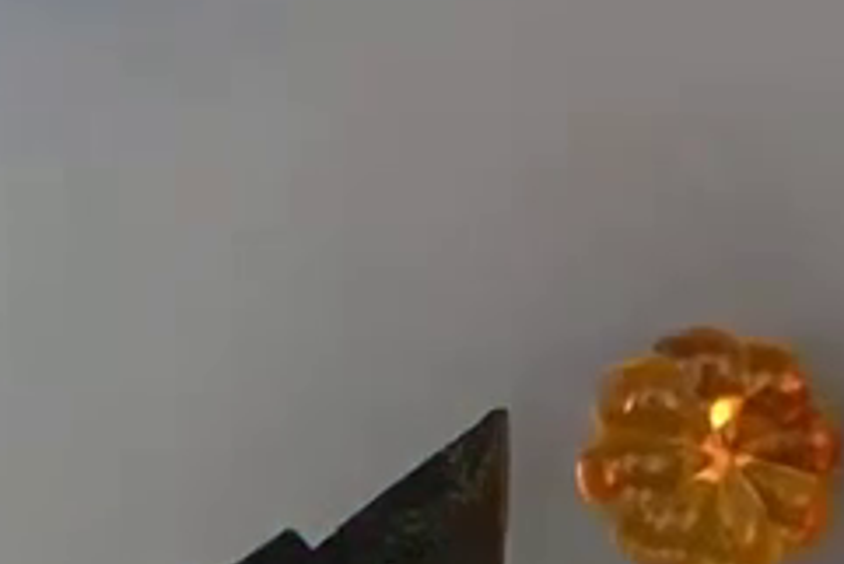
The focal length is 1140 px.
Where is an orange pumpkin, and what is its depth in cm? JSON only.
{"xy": [702, 471], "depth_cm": 10.1}
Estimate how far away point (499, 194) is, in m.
0.11
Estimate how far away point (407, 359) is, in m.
0.11
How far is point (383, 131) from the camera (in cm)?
11.1
